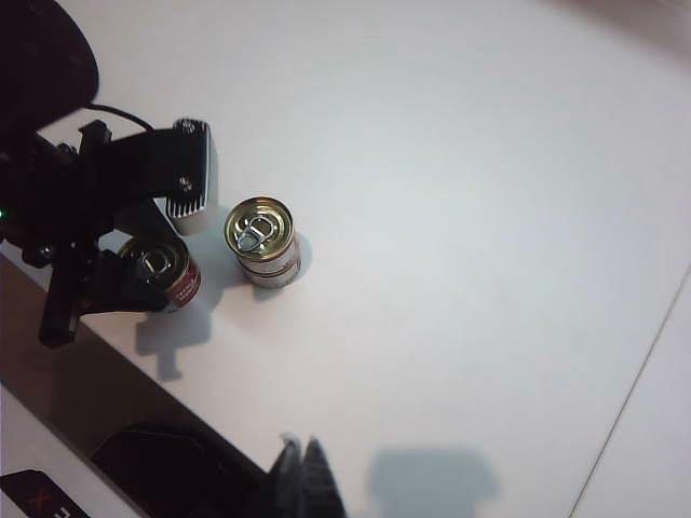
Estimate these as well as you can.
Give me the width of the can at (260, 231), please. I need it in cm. 4.9 cm
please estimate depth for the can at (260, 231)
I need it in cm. 38.4 cm
